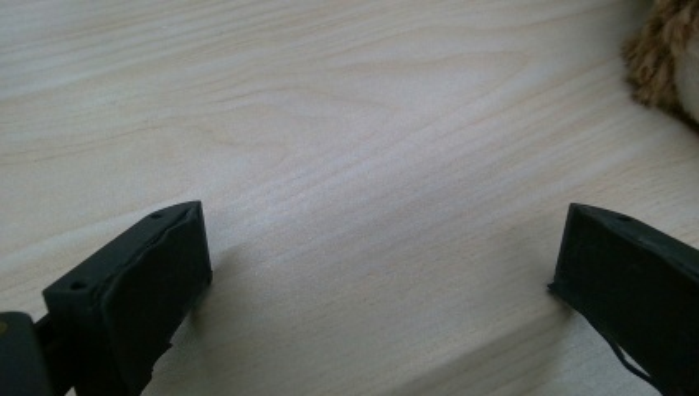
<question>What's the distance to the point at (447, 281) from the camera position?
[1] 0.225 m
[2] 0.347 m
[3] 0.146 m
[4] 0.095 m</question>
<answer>[4]</answer>
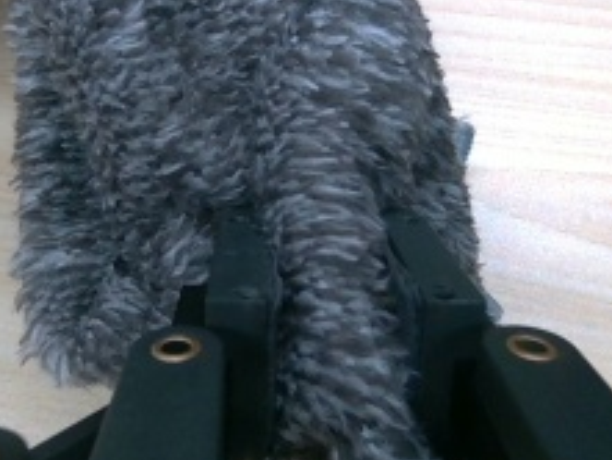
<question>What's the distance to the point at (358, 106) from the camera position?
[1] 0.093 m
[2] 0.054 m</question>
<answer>[1]</answer>
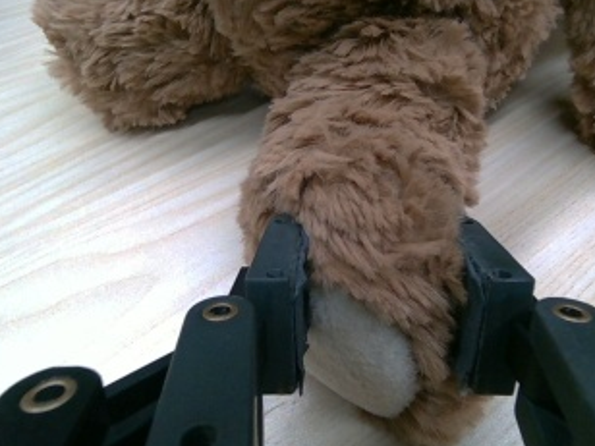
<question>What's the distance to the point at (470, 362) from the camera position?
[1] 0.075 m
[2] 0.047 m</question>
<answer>[1]</answer>
